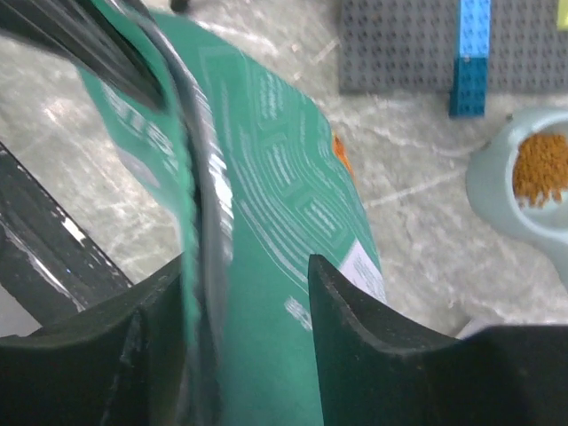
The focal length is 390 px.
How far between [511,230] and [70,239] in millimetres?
520

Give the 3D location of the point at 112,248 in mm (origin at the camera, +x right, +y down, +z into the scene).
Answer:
(-207, 42, 454)

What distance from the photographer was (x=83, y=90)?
1.406 ft

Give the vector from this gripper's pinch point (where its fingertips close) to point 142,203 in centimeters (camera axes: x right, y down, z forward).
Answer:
(-15.6, -2.9, 30.1)

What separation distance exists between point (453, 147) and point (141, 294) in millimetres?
450

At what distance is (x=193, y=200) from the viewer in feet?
0.307

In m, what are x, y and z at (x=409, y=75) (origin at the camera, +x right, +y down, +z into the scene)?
(0.139, -0.153, 0.433)

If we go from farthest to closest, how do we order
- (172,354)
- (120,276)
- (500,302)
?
(500,302), (120,276), (172,354)

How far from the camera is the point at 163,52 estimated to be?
0.094m

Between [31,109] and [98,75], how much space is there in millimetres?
412

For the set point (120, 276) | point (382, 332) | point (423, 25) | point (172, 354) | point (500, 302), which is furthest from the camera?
point (500, 302)

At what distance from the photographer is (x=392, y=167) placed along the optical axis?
0.465m

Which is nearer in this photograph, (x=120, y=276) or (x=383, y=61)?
(x=383, y=61)

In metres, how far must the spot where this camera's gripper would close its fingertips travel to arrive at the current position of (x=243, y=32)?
0.363

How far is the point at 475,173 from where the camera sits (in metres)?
0.459

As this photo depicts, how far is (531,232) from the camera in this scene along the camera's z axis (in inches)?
17.30

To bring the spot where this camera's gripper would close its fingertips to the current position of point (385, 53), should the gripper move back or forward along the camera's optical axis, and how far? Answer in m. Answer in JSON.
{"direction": "forward", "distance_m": 0.280}

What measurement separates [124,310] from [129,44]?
0.210 ft

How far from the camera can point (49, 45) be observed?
0.102m

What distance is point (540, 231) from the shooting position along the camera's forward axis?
0.433 m

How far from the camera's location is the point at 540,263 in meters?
0.493

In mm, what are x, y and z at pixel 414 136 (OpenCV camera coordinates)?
(154, -91, 462)

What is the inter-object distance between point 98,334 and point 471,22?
48.1cm

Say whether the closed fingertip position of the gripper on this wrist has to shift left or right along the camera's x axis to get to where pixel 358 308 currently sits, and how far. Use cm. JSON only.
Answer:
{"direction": "right", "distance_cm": 3.0}

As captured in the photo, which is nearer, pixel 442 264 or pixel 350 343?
pixel 350 343

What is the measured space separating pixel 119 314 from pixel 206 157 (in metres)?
0.042
